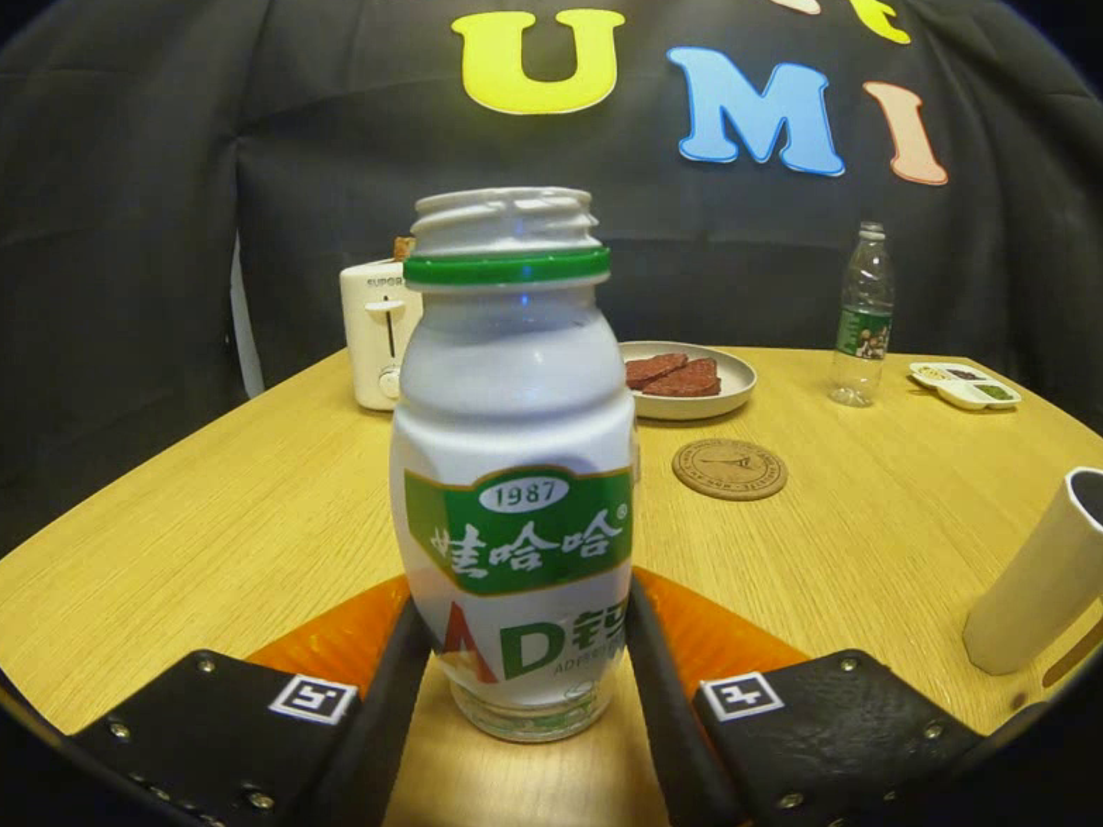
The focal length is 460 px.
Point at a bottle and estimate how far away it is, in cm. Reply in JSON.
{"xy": [514, 462], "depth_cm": 8.0}
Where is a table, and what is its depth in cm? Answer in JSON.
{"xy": [212, 533], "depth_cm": 23.4}
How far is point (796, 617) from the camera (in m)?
0.17
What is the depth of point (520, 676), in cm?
9.6
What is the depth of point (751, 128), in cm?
61.6
